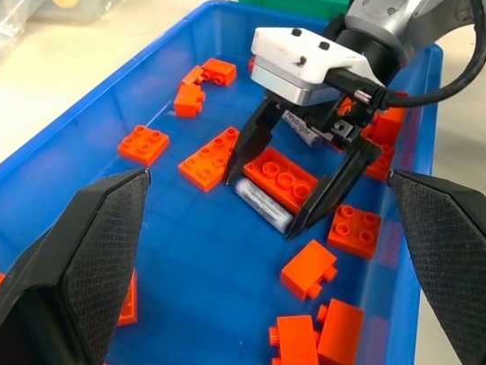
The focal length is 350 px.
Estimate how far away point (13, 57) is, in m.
0.399
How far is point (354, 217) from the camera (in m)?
0.231
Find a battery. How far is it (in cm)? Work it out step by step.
Position in the image: (275, 213)
Edge pixels: (237, 182), (287, 225)
Span in pixels = √((287 - 237)² + (225 - 182)²) = 66 px
Actual span ≈ 4.7 cm
Distance = focal length × actual span / span in pixels = 350 × 4.7 / 66 = 24.9 cm
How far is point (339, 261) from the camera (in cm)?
21.8
